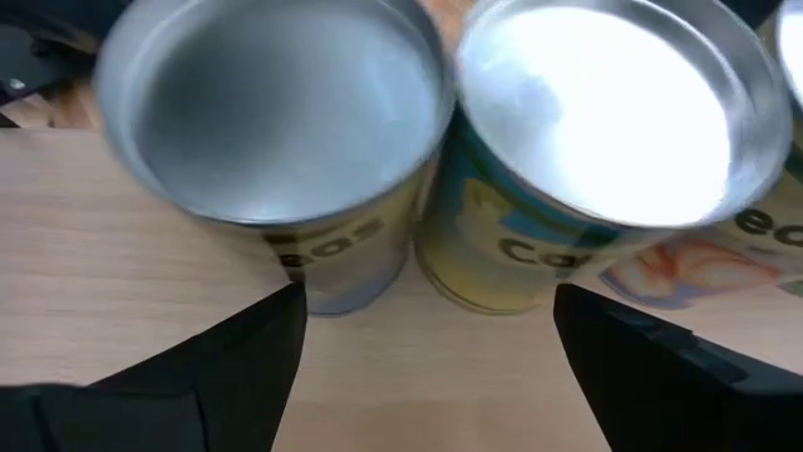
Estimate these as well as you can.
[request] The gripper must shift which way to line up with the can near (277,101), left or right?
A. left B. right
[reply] A. left
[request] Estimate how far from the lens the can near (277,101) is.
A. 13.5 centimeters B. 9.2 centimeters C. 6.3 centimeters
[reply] B. 9.2 centimeters
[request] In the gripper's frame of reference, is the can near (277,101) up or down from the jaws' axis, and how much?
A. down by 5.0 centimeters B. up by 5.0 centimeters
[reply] B. up by 5.0 centimeters
